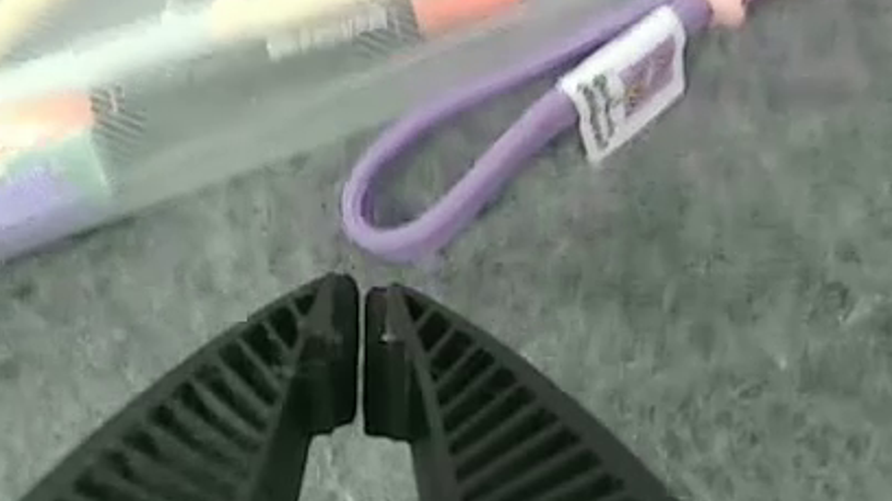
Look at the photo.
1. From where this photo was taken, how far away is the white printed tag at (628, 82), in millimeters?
212 mm
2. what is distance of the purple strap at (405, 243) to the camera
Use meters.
0.213 m
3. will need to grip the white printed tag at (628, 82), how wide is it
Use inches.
1.1 in
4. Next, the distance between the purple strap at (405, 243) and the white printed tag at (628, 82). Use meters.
0.059 m
